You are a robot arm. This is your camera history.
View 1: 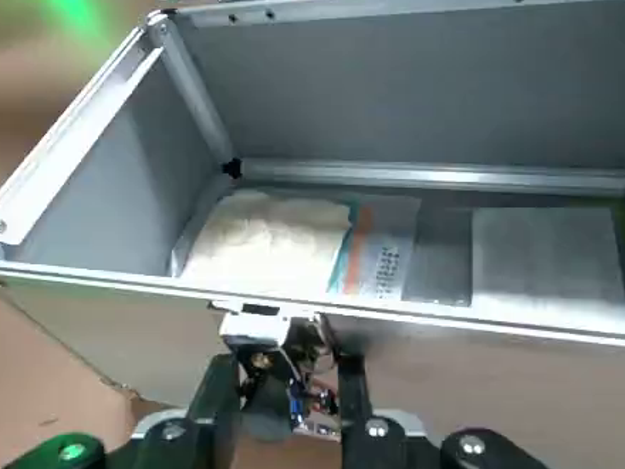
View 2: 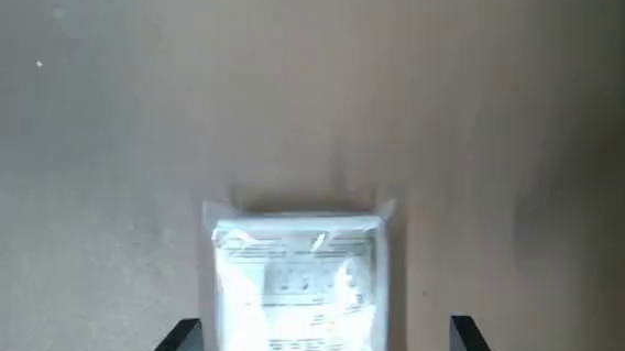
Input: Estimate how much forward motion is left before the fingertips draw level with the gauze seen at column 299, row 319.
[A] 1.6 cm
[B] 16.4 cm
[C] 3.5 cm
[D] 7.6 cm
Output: C
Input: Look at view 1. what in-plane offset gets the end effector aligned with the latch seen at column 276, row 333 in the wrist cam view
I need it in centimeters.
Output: 0.3 cm left; 2.0 cm up.
